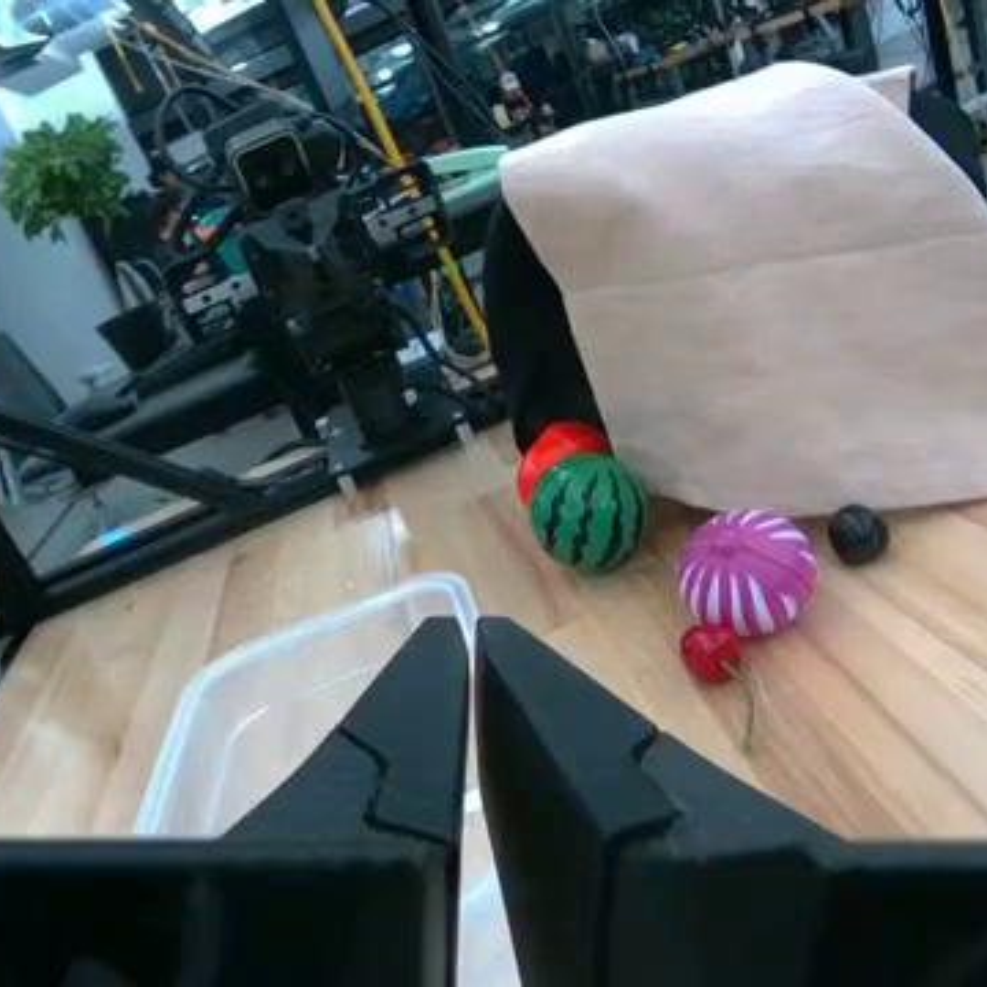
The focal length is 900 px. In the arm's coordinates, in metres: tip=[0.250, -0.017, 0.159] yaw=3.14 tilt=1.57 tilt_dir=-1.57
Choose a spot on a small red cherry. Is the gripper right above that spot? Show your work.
Small red cherry: at (705, 651)
Going straight down, the gripper lands: below the picture
Offset right in the picture ≈ 0.056 m
Offset up in the picture ≈ 0.220 m
Picture right, in the arm's axes = (cos(yaw), sin(yaw)) = (cos(3.14), sin(3.14)) = (-1.000, 0.002)
Picture up, in the arm's axes = (-sin(yaw), cos(yaw)) = (-0.002, -1.000)
Move = offset right × picture right + offset up × picture up = 0.056 × (-1.000, 0.002) + 0.220 × (-0.002, -1.000) = (-0.056, -0.220) m
Target = tip + move = (0.250, -0.017) + (-0.056, -0.220) = (0.194, -0.237) m
Length of the move = √((-0.056)² + (-0.220)²) = 0.227 m
Lined up (within 0.02 m)? 0.227 ≥ 0.02, so no
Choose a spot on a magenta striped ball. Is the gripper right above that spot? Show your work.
Magenta striped ball: at (747, 571)
Going straight down, the gripper lands: below the picture
Offset right in the picture ≈ 0.084 m
Offset up in the picture ≈ 0.234 m
Picture right, in the arm's axes = (cos(yaw), sin(yaw)) = (cos(3.14), sin(3.14)) = (-1.000, 0.002)
Picture up, in the arm's axes = (-sin(yaw), cos(yaw)) = (-0.002, -1.000)
Move = offset right × picture right + offset up × picture up = 0.084 × (-1.000, 0.002) + 0.234 × (-0.002, -1.000) = (-0.084, -0.234) m
Target = tip + move = (0.250, -0.017) + (-0.084, -0.234) = (0.166, -0.251) m
Length of the move = √((-0.084)² + (-0.234)²) = 0.249 m
Lined up (within 0.02 m)? 0.249 ≥ 0.02, so no
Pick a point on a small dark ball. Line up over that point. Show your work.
Small dark ball: at (856, 535)
Going straight down, the gripper lands: below the picture
Offset right in the picture ≈ 0.139 m
Offset up in the picture ≈ 0.263 m
Picture right, in the arm's axes = (cos(yaw), sin(yaw)) = (cos(3.14), sin(3.14)) = (-1.000, 0.002)
Picture up, in the arm's axes = (-sin(yaw), cos(yaw)) = (-0.002, -1.000)
Move = offset right × picture right + offset up × picture up = 0.139 × (-1.000, 0.002) + 0.263 × (-0.002, -1.000) = (-0.140, -0.263) m
Target = tip + move = (0.250, -0.017) + (-0.140, -0.263) = (0.110, -0.280) m
Length of the move = √((-0.140)² + (-0.263)²) = 0.298 m
Lined up before the move (within 0.02 m)? 0.298 ≥ 0.02, so no
